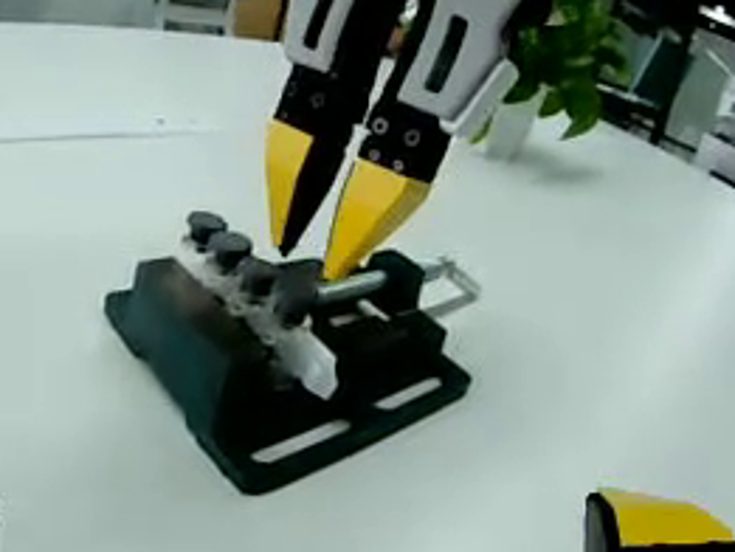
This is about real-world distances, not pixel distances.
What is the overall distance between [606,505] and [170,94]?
716mm

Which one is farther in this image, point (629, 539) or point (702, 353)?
point (702, 353)

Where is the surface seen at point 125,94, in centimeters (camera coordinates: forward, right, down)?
(65.0, -28.6, -21.9)

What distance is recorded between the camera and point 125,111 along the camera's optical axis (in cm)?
59.6

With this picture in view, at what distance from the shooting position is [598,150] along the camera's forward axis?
54.35 inches

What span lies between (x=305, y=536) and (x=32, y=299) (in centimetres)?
18.8

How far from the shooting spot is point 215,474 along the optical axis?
0.735 feet

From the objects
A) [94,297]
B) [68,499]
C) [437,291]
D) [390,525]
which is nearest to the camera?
[68,499]

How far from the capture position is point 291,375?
0.239 m

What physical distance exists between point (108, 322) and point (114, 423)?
75 millimetres

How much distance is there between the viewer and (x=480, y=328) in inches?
15.86

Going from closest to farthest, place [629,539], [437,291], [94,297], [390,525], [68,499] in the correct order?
[629,539] → [68,499] → [390,525] → [94,297] → [437,291]

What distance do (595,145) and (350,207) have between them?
1410 millimetres

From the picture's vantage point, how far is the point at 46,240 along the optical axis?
1.092ft

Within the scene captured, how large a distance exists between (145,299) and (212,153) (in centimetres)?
33.7

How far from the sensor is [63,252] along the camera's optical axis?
0.328m

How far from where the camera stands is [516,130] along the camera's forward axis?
0.852 m

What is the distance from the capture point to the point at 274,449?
244mm

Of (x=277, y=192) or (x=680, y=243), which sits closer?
(x=277, y=192)

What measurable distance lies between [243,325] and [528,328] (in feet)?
0.817

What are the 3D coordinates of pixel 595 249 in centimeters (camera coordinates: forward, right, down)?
(64.6, 26.1, -2.8)

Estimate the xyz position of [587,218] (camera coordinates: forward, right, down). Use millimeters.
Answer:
(760, 296, -74)

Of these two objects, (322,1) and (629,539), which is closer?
(629,539)
